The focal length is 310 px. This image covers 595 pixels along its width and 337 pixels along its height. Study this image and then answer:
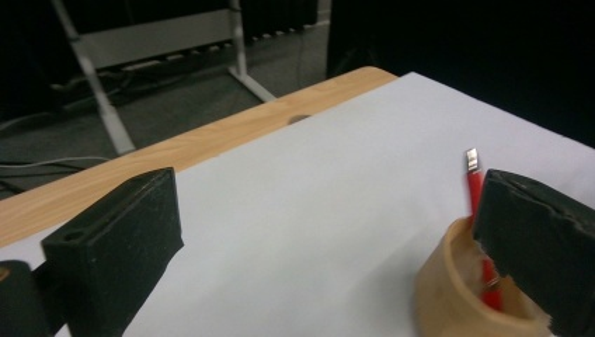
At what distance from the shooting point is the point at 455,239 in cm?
21.7

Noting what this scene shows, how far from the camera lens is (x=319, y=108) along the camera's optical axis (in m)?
0.503

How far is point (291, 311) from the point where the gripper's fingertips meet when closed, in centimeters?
16.5

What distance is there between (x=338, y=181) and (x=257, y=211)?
0.324 ft

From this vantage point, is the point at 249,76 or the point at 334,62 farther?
the point at 249,76

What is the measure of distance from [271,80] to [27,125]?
1285 millimetres

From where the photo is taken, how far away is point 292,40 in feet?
7.883

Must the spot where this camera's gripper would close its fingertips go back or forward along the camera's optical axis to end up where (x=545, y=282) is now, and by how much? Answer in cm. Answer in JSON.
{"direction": "back", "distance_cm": 4.8}

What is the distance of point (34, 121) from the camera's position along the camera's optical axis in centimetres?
151.8

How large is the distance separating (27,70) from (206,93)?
0.787 m

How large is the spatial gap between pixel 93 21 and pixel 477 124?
63.71 inches

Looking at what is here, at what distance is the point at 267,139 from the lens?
1.327 feet

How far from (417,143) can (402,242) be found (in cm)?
16.5

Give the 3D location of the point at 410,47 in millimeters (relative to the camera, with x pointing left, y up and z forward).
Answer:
(-450, 487, 1211)

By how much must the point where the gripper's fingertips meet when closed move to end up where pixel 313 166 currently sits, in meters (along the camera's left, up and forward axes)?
(-0.010, 0.010, 0.254)

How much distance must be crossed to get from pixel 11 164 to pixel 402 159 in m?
1.617

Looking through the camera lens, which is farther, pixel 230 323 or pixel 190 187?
pixel 190 187

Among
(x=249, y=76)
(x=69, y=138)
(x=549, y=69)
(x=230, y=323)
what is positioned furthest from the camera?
(x=249, y=76)

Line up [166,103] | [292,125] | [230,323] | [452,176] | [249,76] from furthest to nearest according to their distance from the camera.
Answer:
[249,76] → [166,103] → [292,125] → [452,176] → [230,323]

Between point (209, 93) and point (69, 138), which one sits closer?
point (69, 138)

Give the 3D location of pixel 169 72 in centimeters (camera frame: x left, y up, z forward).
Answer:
(82.5, 62.0, 194.7)

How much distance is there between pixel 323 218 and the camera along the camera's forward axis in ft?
1.014

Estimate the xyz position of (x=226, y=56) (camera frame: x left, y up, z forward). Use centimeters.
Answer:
(50.1, 79.1, 214.6)

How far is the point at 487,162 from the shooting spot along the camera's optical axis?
380 mm

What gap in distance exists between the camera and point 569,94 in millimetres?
781

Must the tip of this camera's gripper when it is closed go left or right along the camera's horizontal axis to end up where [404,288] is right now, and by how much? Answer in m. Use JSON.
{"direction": "right", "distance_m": 0.081}

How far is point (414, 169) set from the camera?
36.7 centimetres
